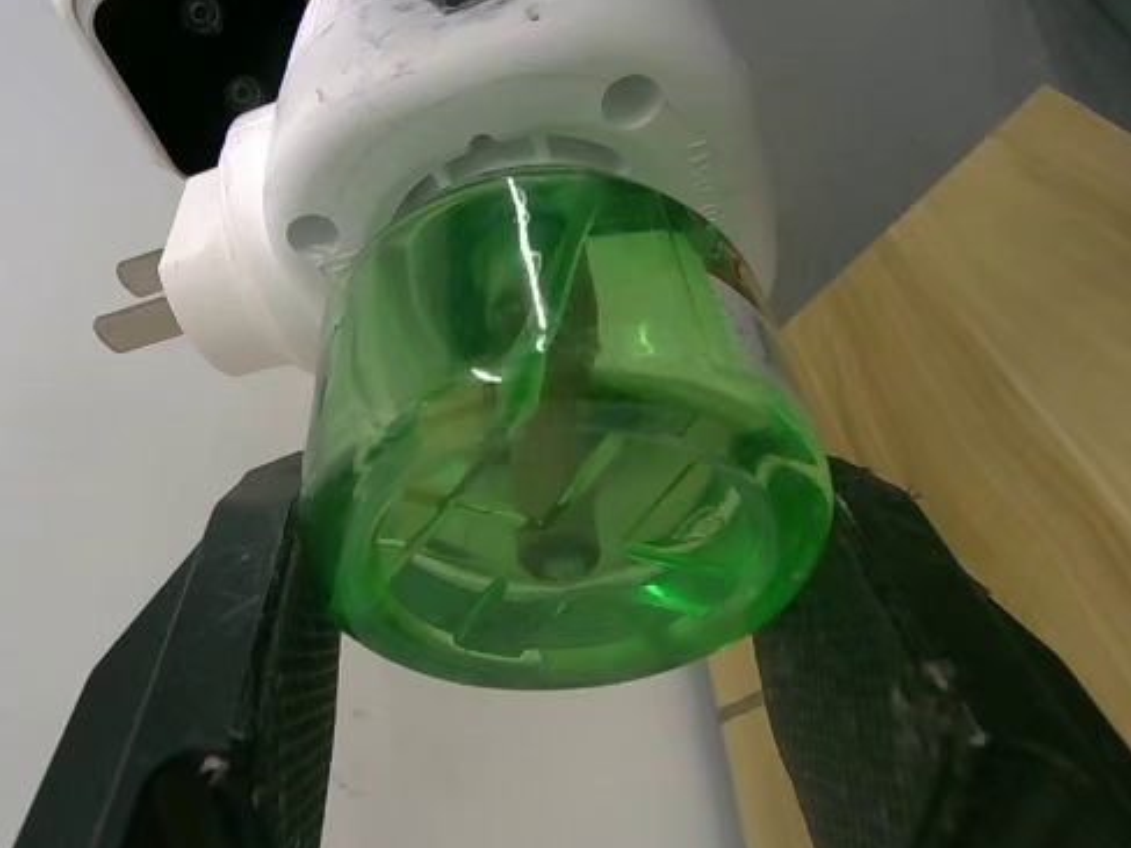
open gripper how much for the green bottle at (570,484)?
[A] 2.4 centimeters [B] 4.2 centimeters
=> [B]
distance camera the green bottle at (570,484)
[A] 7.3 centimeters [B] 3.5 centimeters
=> [A]
